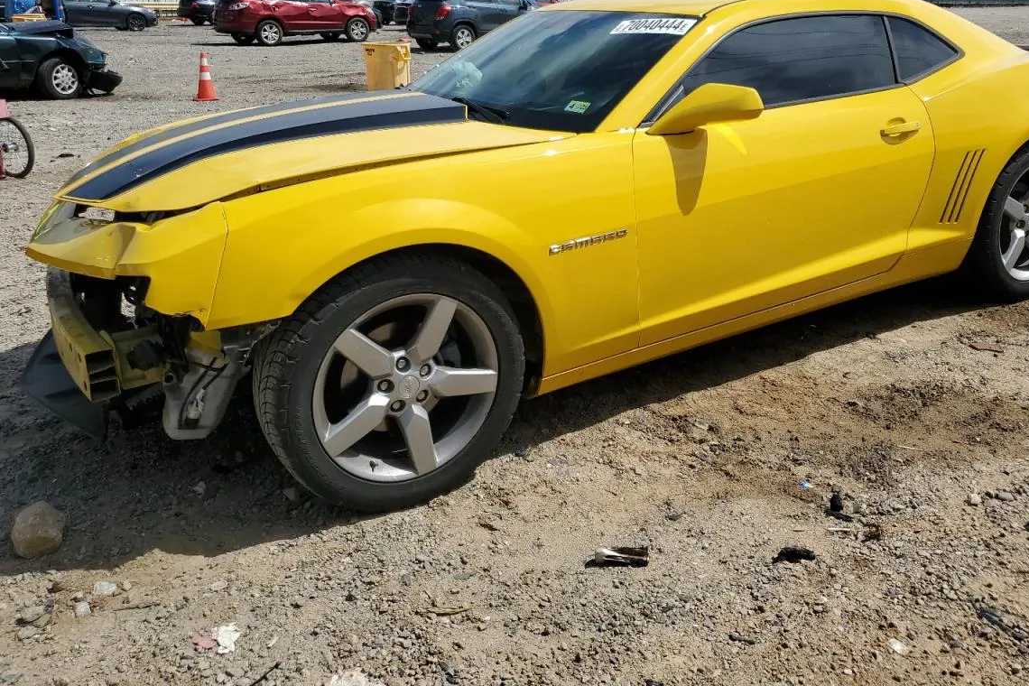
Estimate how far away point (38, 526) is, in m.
2.80
